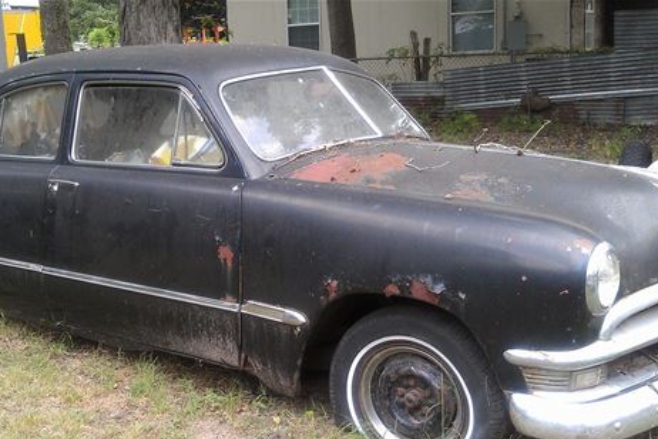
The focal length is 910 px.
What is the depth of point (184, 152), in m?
4.371
